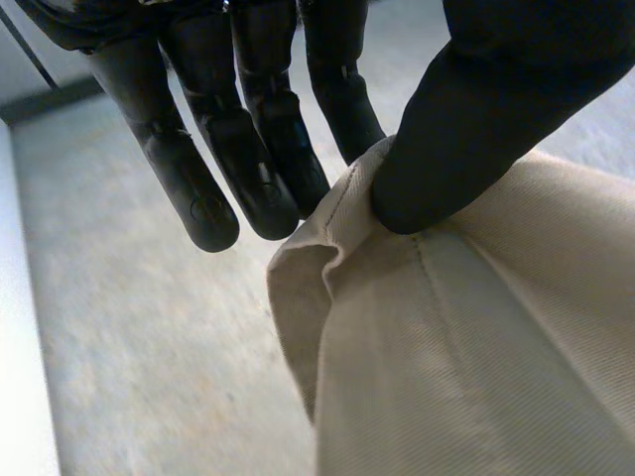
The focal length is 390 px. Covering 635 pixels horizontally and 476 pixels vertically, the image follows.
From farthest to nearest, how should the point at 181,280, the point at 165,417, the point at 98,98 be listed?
the point at 98,98
the point at 181,280
the point at 165,417

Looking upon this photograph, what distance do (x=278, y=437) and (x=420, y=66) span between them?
1081 millimetres

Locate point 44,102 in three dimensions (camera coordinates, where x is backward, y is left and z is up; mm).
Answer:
(-1161, 825, 418)

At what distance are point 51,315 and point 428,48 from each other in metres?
1.261

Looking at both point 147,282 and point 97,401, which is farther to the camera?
point 147,282

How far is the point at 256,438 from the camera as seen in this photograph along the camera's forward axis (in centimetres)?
66.2

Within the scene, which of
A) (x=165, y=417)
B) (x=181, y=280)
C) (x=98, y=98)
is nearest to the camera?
(x=165, y=417)

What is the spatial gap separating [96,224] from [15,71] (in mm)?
567

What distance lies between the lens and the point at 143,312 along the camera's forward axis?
0.808m

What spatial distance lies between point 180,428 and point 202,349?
143mm

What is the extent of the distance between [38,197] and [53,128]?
10.26 inches

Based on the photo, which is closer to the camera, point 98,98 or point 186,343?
point 186,343

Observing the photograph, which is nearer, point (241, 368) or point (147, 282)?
point (241, 368)

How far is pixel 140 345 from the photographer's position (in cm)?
77.1

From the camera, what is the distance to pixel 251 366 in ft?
2.403

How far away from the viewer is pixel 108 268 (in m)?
0.871

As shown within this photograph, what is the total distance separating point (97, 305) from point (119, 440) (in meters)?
0.284

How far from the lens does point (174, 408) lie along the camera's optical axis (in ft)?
2.308

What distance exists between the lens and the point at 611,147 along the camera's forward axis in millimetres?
970

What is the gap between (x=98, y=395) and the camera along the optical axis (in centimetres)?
72.6

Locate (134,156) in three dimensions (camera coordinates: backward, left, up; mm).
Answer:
(-1041, 494, 229)

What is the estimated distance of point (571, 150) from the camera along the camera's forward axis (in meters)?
0.975

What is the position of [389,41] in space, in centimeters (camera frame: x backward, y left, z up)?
(-125.8, -23.1, 65.1)
